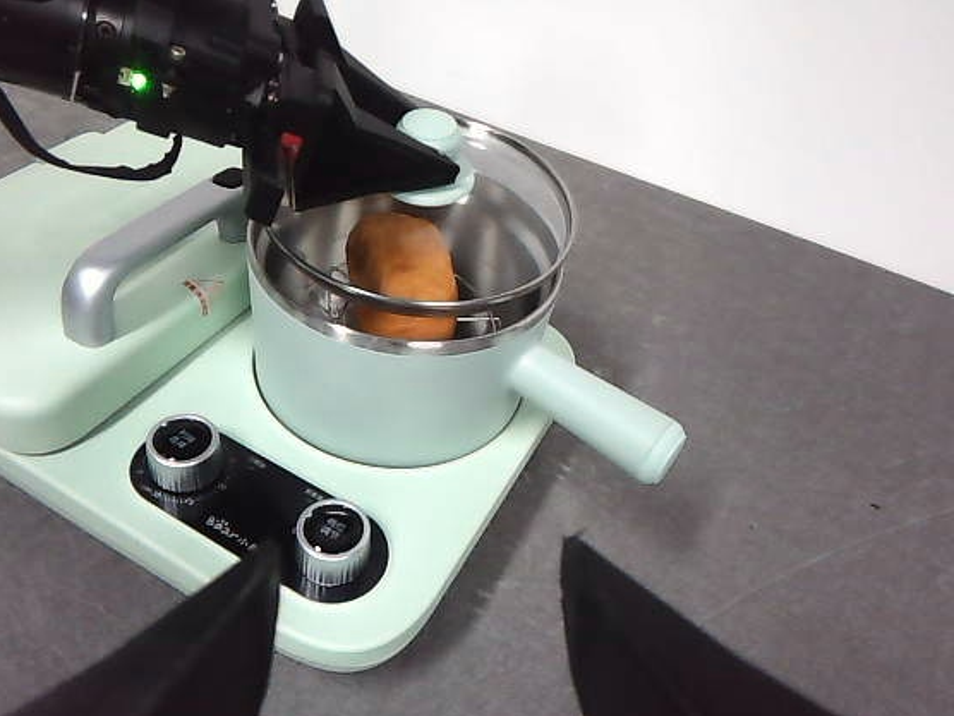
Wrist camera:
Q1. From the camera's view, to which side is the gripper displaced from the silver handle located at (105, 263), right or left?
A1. Right

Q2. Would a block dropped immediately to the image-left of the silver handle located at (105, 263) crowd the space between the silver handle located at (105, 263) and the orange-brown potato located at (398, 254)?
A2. No

